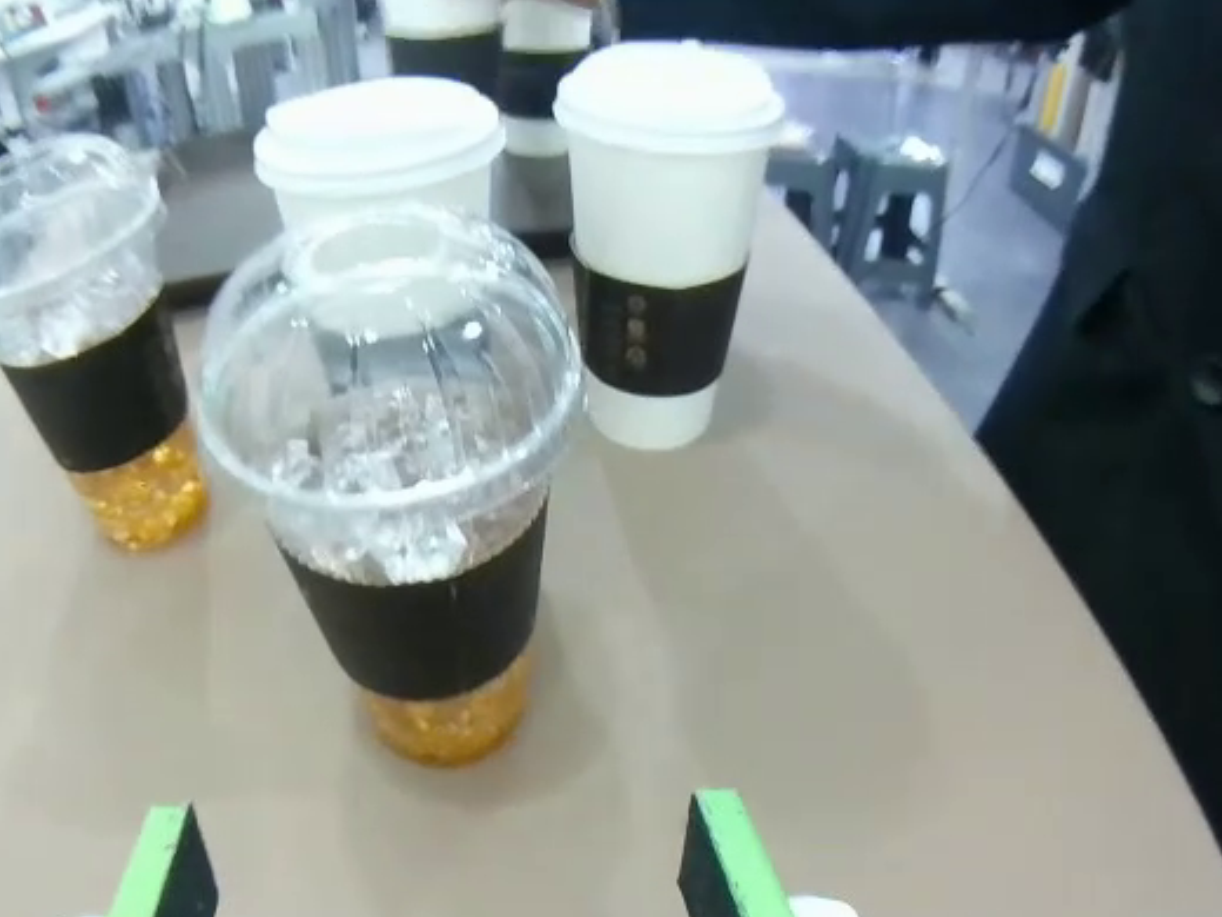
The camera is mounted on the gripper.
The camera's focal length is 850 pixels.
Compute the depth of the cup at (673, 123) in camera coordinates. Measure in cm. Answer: 27.0cm
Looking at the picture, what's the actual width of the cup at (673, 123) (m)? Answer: 0.072m
